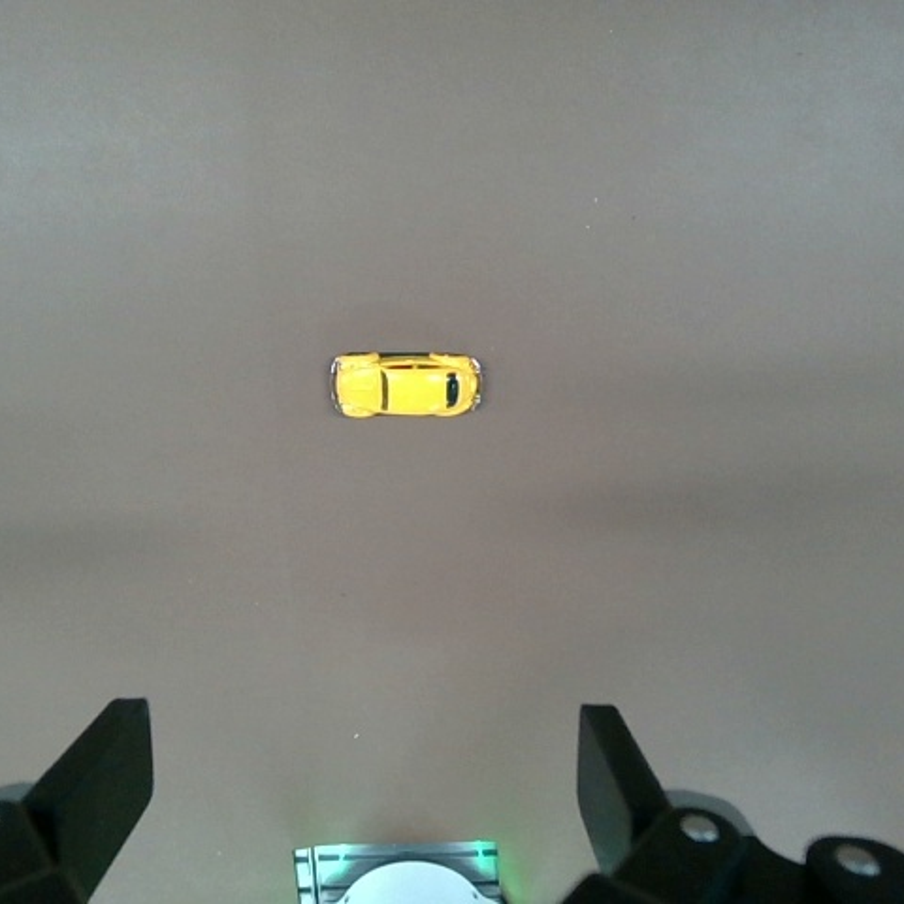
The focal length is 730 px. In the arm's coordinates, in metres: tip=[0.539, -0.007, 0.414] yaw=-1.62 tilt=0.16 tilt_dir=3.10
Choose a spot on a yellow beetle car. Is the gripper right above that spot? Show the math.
Yellow beetle car: at (411, 385)
Where the gripper would land: (397, 395)
Offset right in the image ≈ 0.011 m
Offset up in the image ≈ 0.009 m
Image right, in the arm's axes = (cos(yaw), sin(yaw)) = (cos(-1.62), sin(-1.62)) = (-0.049, -0.999)
Image up, in the arm's axes = (-sin(yaw), cos(yaw)) = (0.999, -0.049)
Move = offset right × image right + offset up × image up = 0.011 × (-0.049, -0.999) + 0.009 × (0.999, -0.049) = (0.008, -0.011) m
Target = tip + move = (0.539, -0.007) + (0.008, -0.011) = (0.547, -0.018) m
Length of the move = √(0.008² + (-0.011)²) = 0.014 m
Lined up (within 0.02 m)? 0.014 < 0.02, so yes
